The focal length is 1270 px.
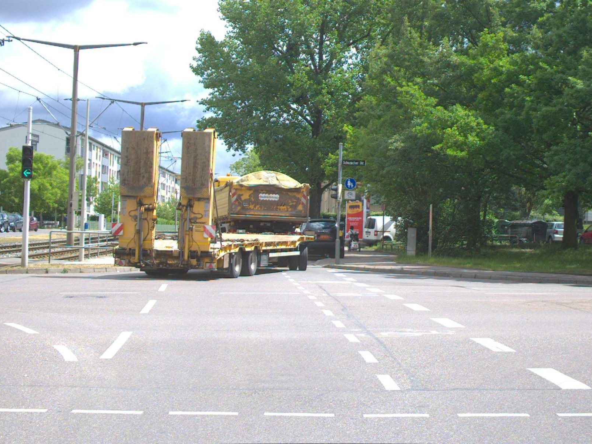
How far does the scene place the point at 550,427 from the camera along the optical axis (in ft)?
29.0

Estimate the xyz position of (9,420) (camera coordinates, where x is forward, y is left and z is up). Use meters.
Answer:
(8.91, 2.00, -1.38)

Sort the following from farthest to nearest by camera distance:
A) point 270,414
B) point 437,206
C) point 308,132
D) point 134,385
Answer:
point 308,132
point 437,206
point 134,385
point 270,414

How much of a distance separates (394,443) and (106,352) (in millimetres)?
5488

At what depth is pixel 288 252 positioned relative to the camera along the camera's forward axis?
3458 cm

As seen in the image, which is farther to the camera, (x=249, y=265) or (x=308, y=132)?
(x=308, y=132)

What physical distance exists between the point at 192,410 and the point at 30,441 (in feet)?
5.30

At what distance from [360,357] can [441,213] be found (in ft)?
108

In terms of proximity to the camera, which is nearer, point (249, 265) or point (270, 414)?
point (270, 414)

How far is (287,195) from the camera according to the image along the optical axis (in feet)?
132

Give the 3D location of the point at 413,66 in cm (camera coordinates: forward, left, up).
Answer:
(4990, -465, 609)

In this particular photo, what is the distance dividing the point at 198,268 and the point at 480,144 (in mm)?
14674

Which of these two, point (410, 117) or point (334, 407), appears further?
point (410, 117)

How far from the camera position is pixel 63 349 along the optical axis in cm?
1334

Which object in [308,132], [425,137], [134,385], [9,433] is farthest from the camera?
[308,132]

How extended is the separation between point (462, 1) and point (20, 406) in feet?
133

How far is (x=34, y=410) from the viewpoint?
9.37 meters

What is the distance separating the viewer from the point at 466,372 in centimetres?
1193

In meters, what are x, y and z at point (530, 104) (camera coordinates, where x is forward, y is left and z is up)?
(40.98, -7.61, 3.79)

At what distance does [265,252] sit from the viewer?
107ft

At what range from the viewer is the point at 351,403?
986 cm

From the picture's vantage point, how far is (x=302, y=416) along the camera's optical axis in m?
9.16

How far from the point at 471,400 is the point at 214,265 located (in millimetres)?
19590
